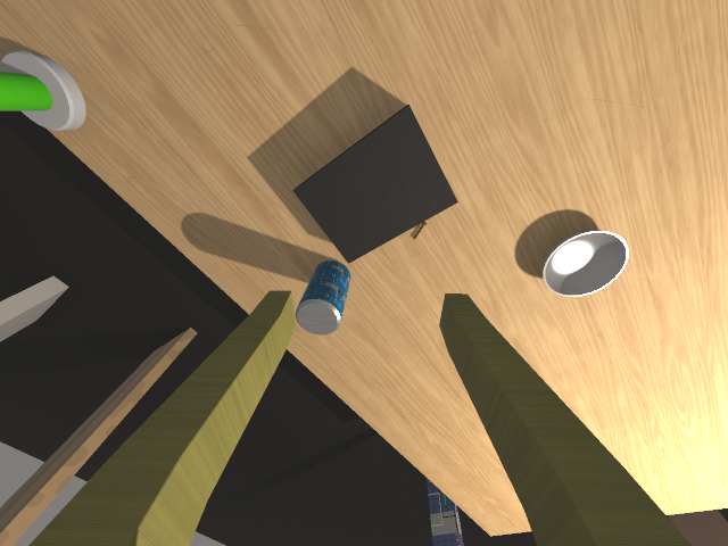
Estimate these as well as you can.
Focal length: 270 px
Any idea how far the point at <308, 455> is from the bowl at <585, 263>?
A) 4237 millimetres
B) 1519 millimetres
C) 2537 millimetres
D) 910 millimetres
Answer:
C
depth of the point at <654, 473>
A) 727 millimetres
B) 366 millimetres
C) 2864 millimetres
D) 1443 millimetres
Answer:
A
Distance, the can at <324, 298> to the box at <378, 188>?
A) 95 millimetres
B) 289 millimetres
C) 55 millimetres
D) 166 millimetres
Answer:
D
In terms of depth, which comes first from the camera: the point at <561, 276> or the box at <378, 188>?
A) the box at <378, 188>
B) the point at <561, 276>
Answer:
A
What is the distance between the camera and the bowl at <585, 263>?
A) 1394 millimetres
B) 435 millimetres
C) 779 millimetres
Answer:
B
Which object lies further away from the lens, the point at <597, 213> or the point at <625, 461>?
A) the point at <597, 213>
B) the point at <625, 461>
Answer:
B
